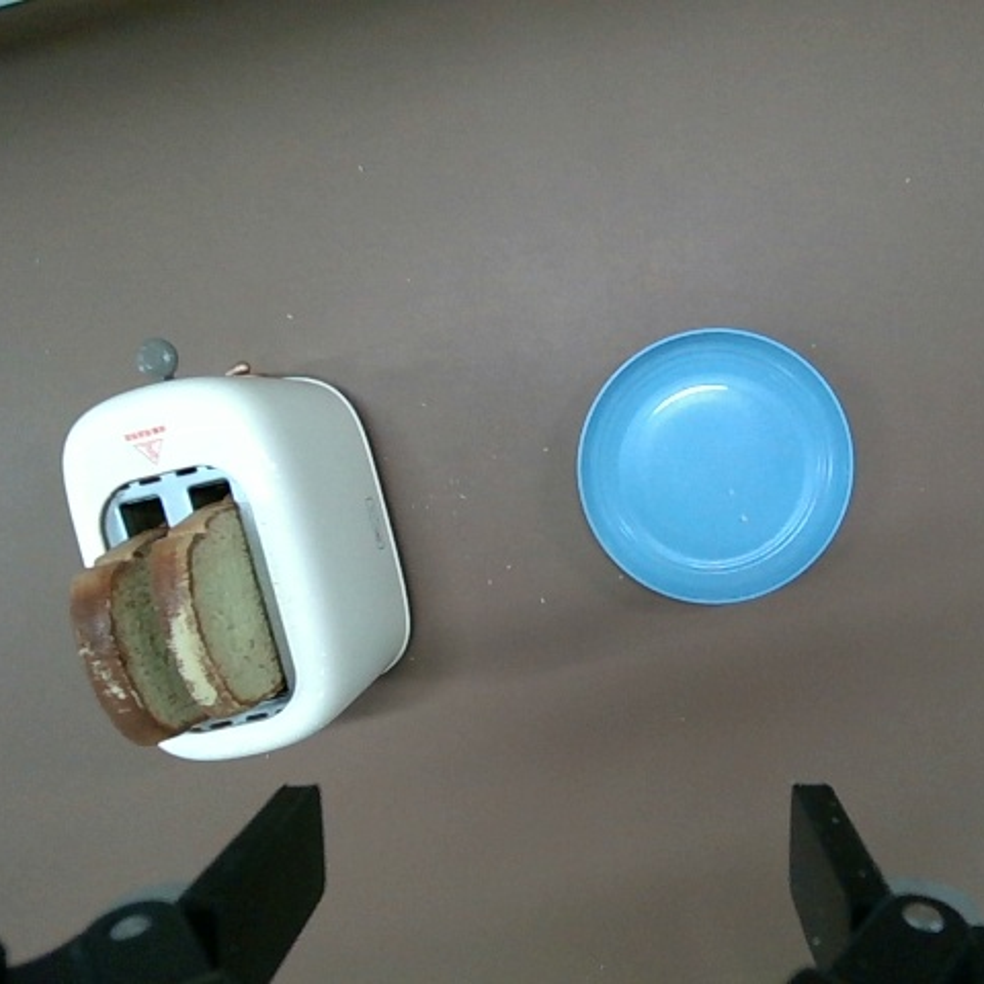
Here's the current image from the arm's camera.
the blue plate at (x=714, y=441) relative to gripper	Right 87 mm, up 68 mm, forward 431 mm.
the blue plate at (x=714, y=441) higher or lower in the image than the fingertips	Higher.
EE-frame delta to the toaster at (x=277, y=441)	Left 181 mm, up 70 mm, forward 299 mm.
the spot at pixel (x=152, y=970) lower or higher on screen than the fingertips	Lower.
